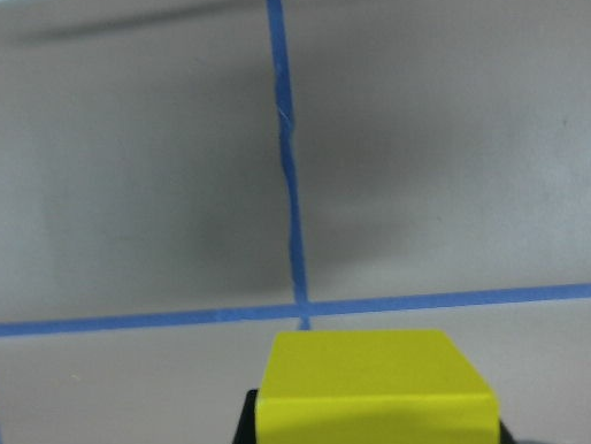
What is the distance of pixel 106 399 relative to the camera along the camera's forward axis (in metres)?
0.41

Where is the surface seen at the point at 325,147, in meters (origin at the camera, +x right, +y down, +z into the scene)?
(0.021, -0.051, 0.369)

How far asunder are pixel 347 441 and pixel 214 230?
29.0cm

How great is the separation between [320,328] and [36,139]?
0.802 feet

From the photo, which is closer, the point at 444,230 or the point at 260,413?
the point at 260,413

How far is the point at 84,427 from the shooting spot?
1.364 feet

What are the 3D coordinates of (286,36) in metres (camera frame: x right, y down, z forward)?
(-0.006, -0.126, 0.363)

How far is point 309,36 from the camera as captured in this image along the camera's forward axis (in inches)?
14.21

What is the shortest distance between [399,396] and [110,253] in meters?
0.33

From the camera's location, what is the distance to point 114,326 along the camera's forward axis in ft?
1.32

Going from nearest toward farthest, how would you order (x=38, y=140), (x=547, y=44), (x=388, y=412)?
(x=388, y=412) → (x=547, y=44) → (x=38, y=140)

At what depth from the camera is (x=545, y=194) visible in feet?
1.17

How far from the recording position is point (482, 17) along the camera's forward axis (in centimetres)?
34.6

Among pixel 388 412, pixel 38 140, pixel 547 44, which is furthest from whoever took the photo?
pixel 38 140

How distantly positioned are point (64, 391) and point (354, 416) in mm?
369

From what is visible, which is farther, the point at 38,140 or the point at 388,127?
the point at 38,140

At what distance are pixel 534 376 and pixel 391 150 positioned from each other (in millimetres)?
189

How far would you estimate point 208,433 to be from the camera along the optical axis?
1.334 feet

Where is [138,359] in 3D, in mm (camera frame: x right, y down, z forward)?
(-117, 103, 404)

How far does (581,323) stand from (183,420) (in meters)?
0.30

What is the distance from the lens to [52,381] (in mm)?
414

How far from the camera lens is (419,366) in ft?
0.41
